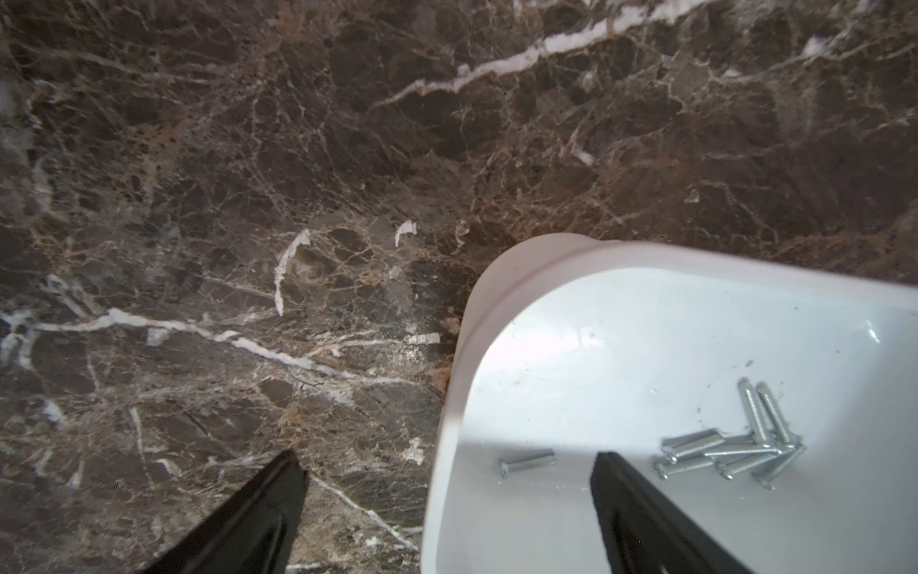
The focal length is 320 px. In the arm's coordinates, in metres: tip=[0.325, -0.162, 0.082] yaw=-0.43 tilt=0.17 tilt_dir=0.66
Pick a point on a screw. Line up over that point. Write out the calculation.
Screw: at (766, 477)
Going straight down, the gripper lands at: (449, 468)
Gap right in the picture ≈ 0.198 m
Gap up in the picture ≈ -0.087 m
Picture right, in the arm's axes = (cos(yaw), sin(yaw)) = (cos(-0.43), sin(-0.43)) = (0.909, -0.417)
Picture up, in the arm's axes = (-sin(yaw), cos(yaw)) = (0.417, 0.909)
Move = gap right × picture right + gap up × picture up = 0.198 × (0.909, -0.417) + (-0.087) × (0.417, 0.909) = (0.144, -0.162) m
Target = tip + move = (0.325, -0.162) + (0.144, -0.162) = (0.469, -0.324) m
Distance to move = √(0.144² + (-0.162)²) = 0.217 m
Lined up before the move (within 0.02 m)? 0.217 ≥ 0.02, so no
